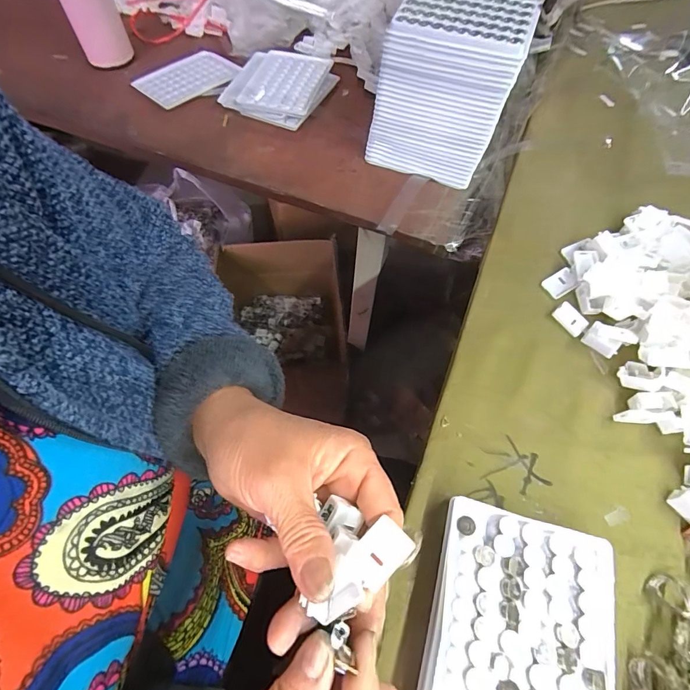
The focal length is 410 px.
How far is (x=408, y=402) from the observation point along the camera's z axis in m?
0.965

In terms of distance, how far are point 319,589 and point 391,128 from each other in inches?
17.82

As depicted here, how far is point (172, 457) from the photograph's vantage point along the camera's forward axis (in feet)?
0.828

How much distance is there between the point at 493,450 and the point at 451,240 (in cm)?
23.7

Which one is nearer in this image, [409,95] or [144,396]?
[144,396]

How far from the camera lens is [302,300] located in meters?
1.130

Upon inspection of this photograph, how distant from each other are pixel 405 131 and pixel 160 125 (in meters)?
0.318

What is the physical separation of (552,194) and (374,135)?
205mm

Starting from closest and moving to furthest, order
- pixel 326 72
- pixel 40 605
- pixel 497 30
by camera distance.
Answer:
pixel 40 605
pixel 497 30
pixel 326 72

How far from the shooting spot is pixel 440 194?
47.7 centimetres

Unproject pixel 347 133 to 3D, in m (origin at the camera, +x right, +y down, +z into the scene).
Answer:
(0.003, -0.263, 0.509)

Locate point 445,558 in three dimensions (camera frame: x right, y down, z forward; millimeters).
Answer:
(60, 129, 252)

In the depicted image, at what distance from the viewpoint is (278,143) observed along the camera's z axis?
51.8 centimetres

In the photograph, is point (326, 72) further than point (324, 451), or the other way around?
point (326, 72)

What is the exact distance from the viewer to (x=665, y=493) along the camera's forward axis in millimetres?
285

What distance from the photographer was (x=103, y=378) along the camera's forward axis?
222mm

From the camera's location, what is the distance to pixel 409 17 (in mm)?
387

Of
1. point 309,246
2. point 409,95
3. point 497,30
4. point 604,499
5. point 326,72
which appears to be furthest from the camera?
point 309,246

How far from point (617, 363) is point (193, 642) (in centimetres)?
38.2

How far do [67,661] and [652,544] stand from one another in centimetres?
33.7

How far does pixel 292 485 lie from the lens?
0.198 m

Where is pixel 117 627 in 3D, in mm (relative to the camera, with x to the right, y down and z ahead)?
(-122, 151, 222)

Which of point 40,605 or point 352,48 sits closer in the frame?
point 40,605
